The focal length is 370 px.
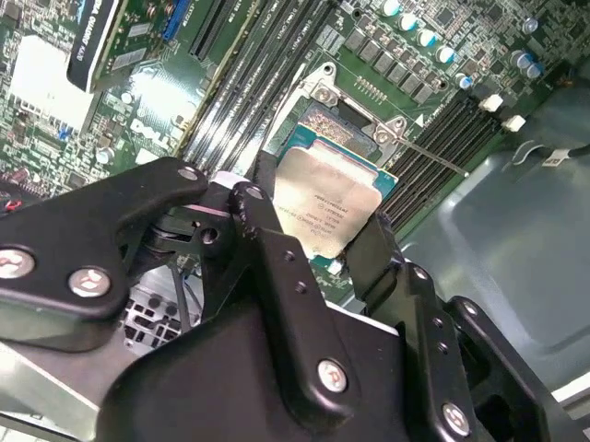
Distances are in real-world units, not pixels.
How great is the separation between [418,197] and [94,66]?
0.208 m

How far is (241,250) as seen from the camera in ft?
0.309

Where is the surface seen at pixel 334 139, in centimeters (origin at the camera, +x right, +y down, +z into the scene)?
(2.6, -5.1, 23.4)

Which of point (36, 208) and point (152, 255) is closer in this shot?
point (36, 208)

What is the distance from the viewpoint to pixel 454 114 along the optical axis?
8.90 inches

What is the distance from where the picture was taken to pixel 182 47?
0.695 ft

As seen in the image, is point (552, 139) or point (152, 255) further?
point (552, 139)

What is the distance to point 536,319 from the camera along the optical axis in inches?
6.17

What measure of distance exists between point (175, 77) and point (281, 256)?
18.0cm

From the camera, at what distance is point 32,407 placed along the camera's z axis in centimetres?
5.7

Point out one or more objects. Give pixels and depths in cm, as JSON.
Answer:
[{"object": "cpu", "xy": [337, 208], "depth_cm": 14.5}]

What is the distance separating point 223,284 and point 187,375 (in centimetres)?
4.2

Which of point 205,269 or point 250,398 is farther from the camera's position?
point 205,269

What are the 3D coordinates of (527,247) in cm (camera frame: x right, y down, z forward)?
(11.9, 1.4, 18.4)

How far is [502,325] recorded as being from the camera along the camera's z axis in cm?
17.1

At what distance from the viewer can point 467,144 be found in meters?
0.235

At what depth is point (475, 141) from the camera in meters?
0.233

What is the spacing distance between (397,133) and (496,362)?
0.551ft
